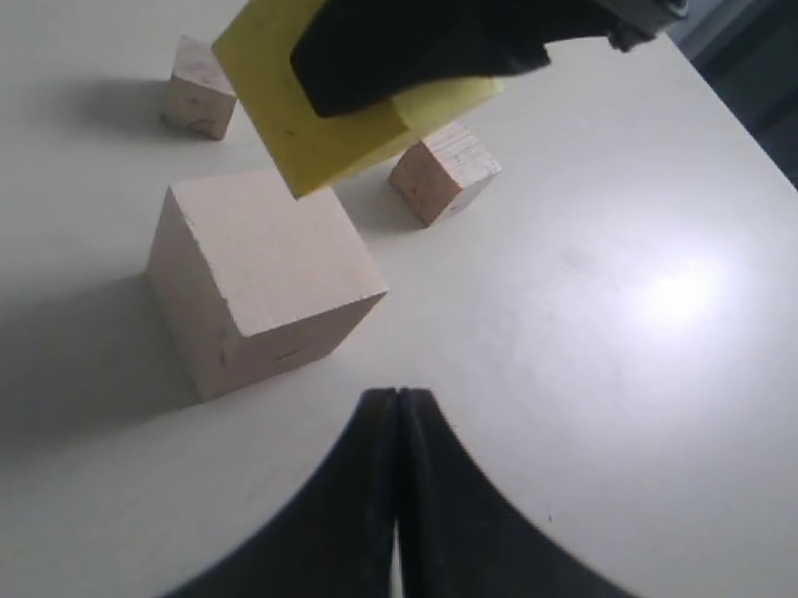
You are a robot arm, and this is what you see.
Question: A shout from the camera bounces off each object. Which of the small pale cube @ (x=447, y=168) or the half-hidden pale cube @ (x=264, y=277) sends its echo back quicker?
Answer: The half-hidden pale cube

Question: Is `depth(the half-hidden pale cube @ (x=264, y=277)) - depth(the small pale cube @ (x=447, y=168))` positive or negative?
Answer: Negative

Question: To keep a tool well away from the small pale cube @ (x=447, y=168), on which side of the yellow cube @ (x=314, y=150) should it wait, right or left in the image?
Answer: Left

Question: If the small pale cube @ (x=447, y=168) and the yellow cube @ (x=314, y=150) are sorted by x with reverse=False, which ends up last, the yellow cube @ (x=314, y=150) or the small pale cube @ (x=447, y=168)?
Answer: The small pale cube

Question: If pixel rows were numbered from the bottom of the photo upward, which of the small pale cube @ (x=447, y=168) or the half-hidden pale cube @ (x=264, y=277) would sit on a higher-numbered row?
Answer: The small pale cube

